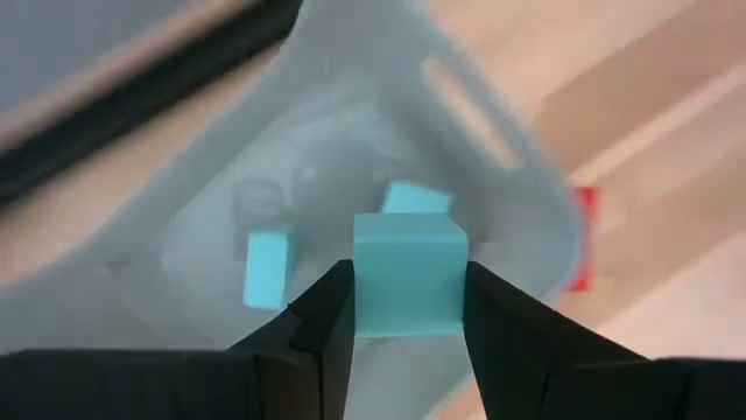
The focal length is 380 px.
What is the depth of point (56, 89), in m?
0.204
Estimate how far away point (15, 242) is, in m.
0.203
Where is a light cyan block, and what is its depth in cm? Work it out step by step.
Position in the image: (271, 264)
Endpoints: (266, 308), (272, 228)
Size in pixels = sqrt((272 - 266)^2 + (308 - 228)^2) = 80 px
Real size: about 3.4 cm
Distance from the camera = focal length * real size / size in pixels = 380 * 3.4 / 80 = 16.1 cm
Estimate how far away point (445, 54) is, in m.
0.216
